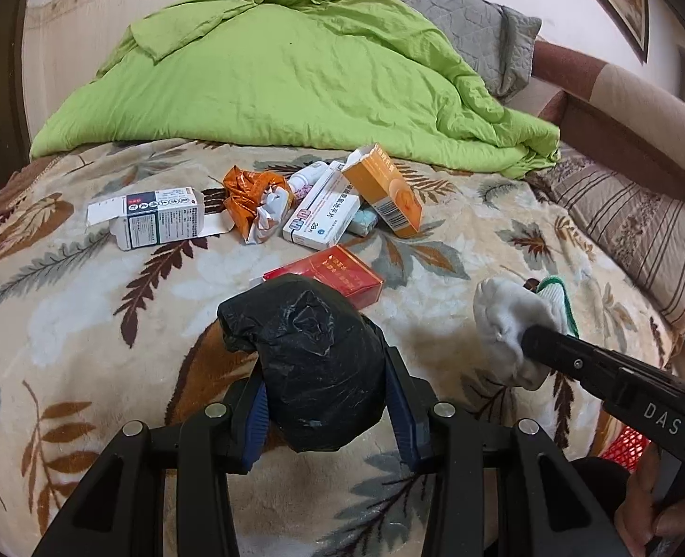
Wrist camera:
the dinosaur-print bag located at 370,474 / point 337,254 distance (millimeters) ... can't see any dinosaur-print bag
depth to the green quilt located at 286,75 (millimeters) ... 457
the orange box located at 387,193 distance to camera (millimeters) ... 276
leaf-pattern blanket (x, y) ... 98,306
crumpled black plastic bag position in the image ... 309,362
